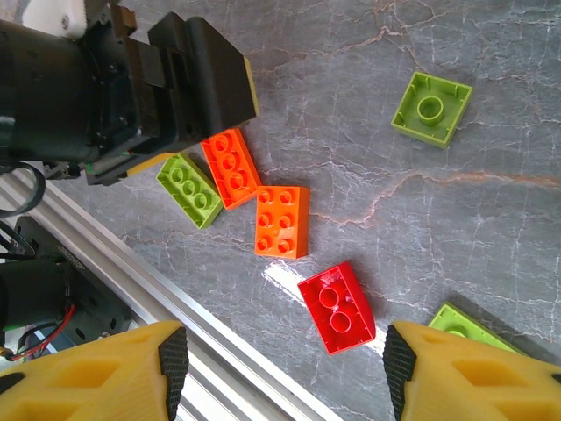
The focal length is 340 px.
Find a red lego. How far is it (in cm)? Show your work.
Location: (337, 307)
Endpoints: (322, 272), (356, 345)
Size in pixels = √((356 - 322)² + (345 - 272)²) = 81 px
True size ≈ 4.7 cm
Distance from the camera = focal length · true size / size in pixels = 340 · 4.7 / 81 = 19.7 cm
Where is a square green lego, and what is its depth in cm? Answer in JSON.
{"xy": [431, 107], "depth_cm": 19.0}
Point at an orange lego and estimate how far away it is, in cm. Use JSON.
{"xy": [282, 221], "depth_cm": 22.9}
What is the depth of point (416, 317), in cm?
20.9
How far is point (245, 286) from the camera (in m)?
0.264
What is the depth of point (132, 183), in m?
0.319
